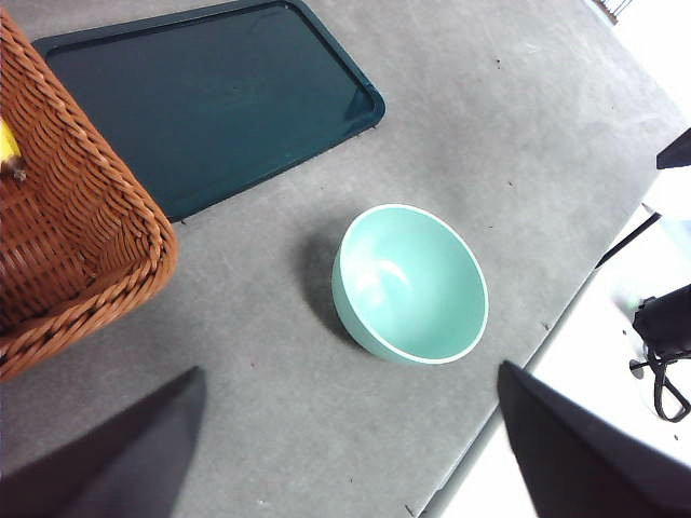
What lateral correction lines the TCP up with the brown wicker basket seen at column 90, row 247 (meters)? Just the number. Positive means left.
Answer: +0.156
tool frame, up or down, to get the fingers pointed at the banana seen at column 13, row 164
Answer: up
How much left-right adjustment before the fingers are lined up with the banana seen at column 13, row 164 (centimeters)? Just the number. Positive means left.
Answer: +18.6
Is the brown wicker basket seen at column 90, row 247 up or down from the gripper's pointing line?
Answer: down
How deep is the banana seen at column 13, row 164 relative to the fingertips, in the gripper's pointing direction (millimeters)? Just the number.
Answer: 164
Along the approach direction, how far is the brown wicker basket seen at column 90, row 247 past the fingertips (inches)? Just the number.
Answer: 6.7
